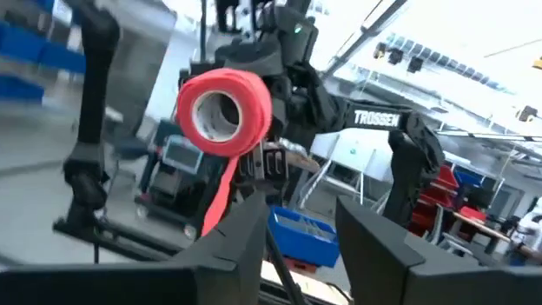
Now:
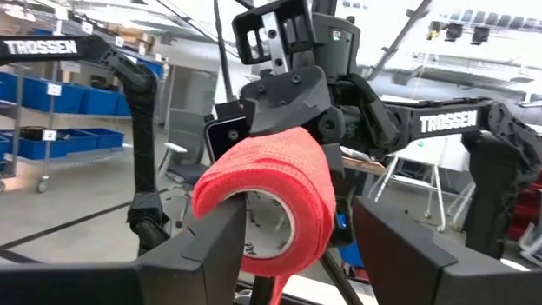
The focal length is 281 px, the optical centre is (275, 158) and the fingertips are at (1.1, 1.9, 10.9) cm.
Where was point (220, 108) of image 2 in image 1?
[194, 66]
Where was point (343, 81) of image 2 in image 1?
[298, 66]
